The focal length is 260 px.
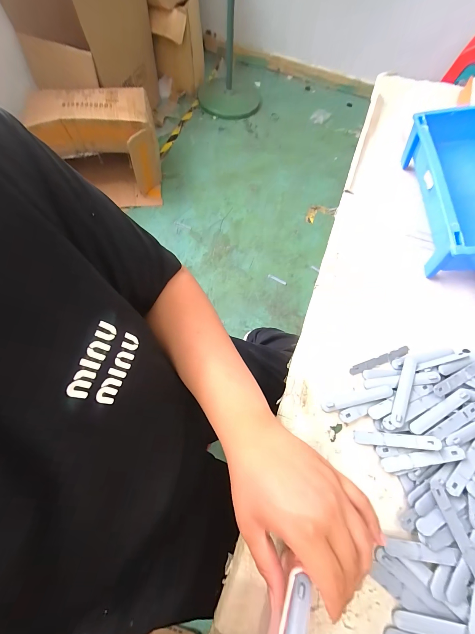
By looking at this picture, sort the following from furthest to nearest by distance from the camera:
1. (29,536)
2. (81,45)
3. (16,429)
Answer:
(81,45)
(29,536)
(16,429)

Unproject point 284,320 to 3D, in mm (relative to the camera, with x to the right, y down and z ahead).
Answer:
(205, 14, 1151)

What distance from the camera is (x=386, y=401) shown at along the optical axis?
334 millimetres

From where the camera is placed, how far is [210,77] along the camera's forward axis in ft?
6.411

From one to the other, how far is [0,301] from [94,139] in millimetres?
1430

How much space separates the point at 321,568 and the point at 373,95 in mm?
791

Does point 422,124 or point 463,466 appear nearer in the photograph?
point 463,466

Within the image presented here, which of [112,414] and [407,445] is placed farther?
[407,445]

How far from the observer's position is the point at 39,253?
184 mm

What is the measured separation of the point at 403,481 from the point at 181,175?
5.699 feet

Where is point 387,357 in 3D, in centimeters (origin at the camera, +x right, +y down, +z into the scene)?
(20.7, 5.5, 36.0)

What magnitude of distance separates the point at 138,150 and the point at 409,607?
1.605 metres

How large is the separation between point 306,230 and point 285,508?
52.23 inches

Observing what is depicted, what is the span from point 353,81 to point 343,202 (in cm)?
151.7

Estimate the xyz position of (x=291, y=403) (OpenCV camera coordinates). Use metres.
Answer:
(0.070, 0.113, 0.340)

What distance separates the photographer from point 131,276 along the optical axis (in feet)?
0.932

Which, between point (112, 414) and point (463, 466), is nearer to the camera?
point (112, 414)

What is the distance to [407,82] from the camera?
568 millimetres

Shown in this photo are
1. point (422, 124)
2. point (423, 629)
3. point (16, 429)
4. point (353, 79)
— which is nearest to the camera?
point (16, 429)

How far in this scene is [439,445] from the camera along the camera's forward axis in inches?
12.07

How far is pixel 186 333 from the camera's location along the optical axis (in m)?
0.309

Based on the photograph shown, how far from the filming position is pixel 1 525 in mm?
182

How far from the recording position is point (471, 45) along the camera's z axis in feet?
3.435
